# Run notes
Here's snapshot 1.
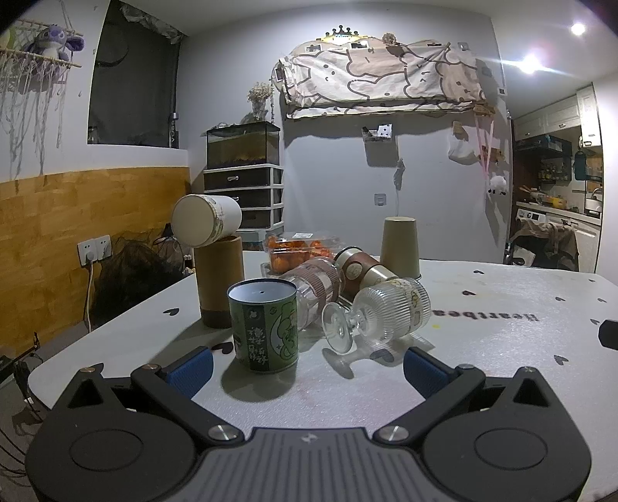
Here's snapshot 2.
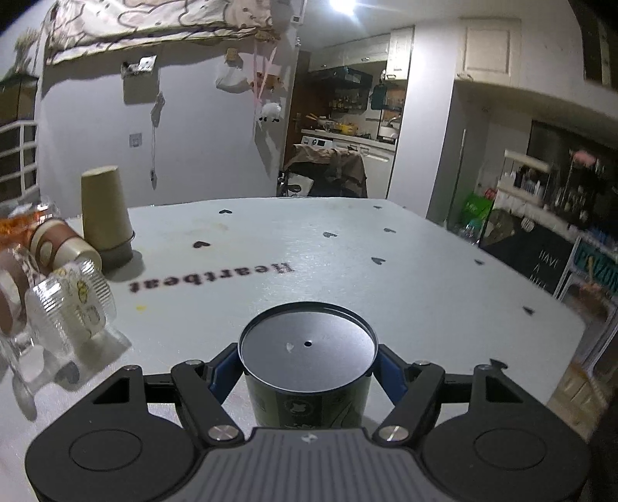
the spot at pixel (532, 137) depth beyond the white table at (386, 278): 877 millimeters
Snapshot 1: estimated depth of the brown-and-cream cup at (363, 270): 436 millimeters
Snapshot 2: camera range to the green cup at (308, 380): 116 millimeters
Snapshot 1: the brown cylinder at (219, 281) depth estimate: 367 millimeters
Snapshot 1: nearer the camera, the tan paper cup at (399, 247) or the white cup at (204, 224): The white cup
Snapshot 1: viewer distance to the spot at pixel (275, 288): 297 millimeters
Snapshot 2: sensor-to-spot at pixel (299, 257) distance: 418 millimeters
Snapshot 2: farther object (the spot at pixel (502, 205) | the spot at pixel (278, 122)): The spot at pixel (502, 205)
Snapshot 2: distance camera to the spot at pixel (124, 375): 79 millimeters
